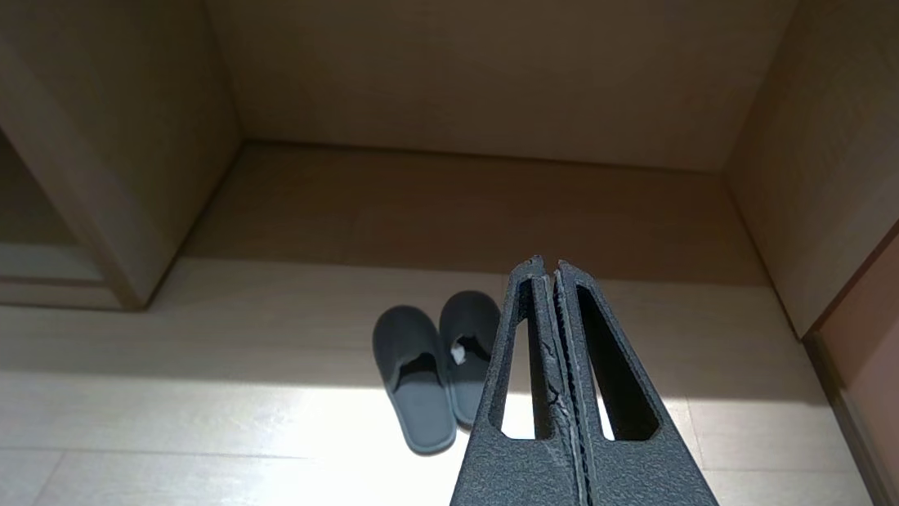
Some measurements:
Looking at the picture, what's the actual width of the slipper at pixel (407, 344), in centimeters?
About 9.3 cm, judging by the image.
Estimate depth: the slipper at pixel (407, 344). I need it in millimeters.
The camera is 836 mm from the slipper at pixel (407, 344).
